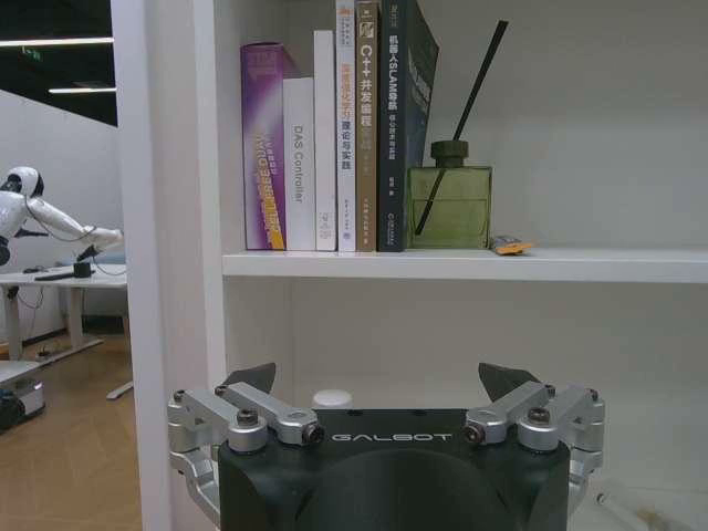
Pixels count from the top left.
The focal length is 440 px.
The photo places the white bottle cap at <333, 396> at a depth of 42.6 cm.
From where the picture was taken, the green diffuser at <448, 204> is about 46.8 cm away.
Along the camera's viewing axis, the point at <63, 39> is 418.5 cm out.
